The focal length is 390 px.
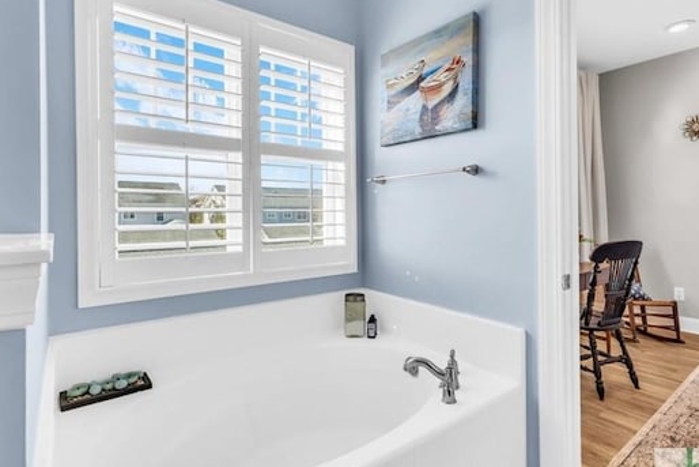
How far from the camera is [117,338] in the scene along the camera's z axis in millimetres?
1531

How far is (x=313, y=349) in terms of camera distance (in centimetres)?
188

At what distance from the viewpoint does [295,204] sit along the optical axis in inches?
78.3

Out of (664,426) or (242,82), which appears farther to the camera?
(664,426)

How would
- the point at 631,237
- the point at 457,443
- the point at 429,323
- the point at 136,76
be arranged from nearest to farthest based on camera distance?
the point at 457,443 < the point at 136,76 < the point at 429,323 < the point at 631,237

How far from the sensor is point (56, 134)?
54.4 inches

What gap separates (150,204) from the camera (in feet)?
5.13

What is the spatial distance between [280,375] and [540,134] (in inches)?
56.6

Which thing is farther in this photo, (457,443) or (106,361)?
(106,361)

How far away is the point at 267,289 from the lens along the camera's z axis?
75.5 inches

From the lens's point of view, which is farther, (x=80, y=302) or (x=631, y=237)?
(x=631, y=237)

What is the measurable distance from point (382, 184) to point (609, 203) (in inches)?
126

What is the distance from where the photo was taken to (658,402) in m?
2.34

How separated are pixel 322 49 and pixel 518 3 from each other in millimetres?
990

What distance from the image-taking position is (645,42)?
10.6 feet

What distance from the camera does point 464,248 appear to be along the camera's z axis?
5.53 feet

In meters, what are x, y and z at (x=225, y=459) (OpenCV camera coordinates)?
(-0.48, 0.87, 1.56)

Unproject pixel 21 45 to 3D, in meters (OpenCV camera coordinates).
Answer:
(-0.64, -0.37, 0.76)

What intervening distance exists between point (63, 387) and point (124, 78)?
3.77 ft

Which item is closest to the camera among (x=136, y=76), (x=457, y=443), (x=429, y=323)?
(x=457, y=443)

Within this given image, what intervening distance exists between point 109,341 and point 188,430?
0.45 metres

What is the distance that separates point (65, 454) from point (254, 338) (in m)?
0.81

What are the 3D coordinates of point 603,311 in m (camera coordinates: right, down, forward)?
(1.78, 0.54, 2.72)
